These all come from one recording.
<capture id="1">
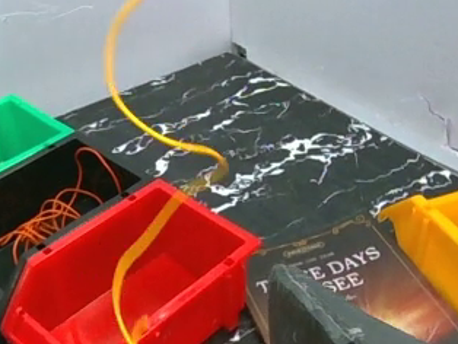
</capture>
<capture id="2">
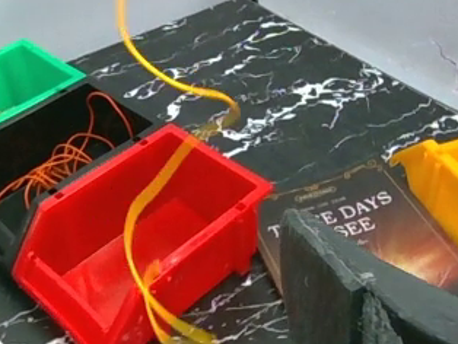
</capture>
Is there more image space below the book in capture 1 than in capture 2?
no

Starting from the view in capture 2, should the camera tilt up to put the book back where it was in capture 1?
yes

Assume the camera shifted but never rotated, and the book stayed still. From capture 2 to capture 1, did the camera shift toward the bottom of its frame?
no

